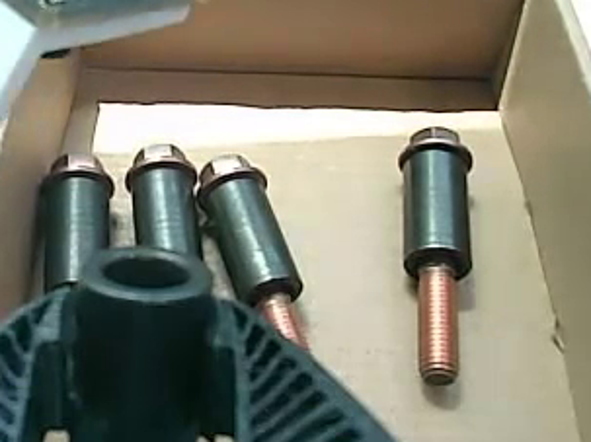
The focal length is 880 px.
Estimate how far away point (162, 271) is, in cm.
12.2
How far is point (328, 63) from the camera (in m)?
0.290
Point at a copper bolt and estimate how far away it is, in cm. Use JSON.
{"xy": [439, 293], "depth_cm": 22.8}
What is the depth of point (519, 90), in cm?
26.9
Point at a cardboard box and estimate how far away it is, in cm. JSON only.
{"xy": [578, 439], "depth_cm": 21.6}
